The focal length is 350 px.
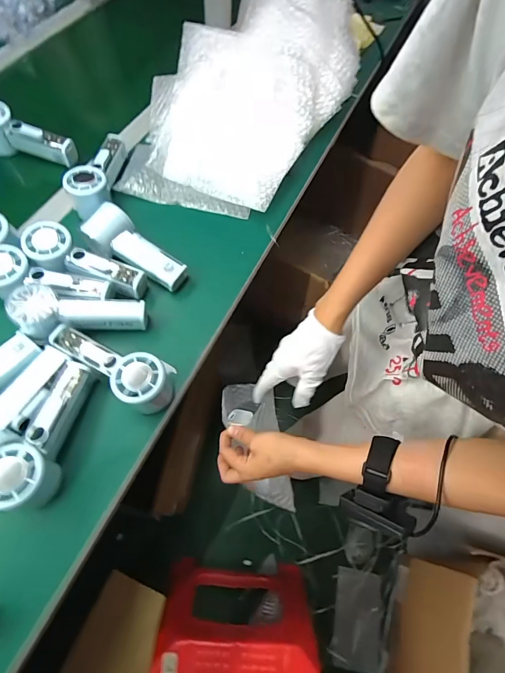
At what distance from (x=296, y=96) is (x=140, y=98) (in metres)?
0.888

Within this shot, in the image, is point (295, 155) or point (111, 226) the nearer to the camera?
point (111, 226)

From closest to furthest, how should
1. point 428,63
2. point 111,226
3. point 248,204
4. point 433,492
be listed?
point 428,63
point 433,492
point 111,226
point 248,204

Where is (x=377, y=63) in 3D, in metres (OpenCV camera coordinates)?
(0.276, -0.606, 0.761)

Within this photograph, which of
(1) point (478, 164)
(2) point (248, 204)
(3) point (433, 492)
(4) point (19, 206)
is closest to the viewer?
(1) point (478, 164)

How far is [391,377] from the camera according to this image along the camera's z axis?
16.86 inches

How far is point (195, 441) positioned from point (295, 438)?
56.7 cm

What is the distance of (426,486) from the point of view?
33.1 centimetres

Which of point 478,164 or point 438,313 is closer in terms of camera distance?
point 478,164

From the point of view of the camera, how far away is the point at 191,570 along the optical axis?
94.5 centimetres

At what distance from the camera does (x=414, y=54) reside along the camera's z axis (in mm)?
239

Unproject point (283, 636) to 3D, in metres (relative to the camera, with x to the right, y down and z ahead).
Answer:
(0.052, 0.503, 0.588)

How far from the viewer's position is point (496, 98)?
207mm

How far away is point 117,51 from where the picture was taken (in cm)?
102.3

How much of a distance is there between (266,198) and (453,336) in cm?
36.5

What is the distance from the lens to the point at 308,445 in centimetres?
38.8

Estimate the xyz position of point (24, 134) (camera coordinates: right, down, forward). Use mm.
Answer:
(-357, -317, 543)

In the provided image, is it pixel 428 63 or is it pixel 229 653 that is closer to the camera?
pixel 428 63

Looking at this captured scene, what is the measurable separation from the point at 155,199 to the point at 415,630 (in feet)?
3.626

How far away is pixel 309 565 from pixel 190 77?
3.820 ft

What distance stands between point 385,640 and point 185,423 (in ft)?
2.525

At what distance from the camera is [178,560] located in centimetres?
95.2

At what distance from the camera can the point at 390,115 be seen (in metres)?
0.271
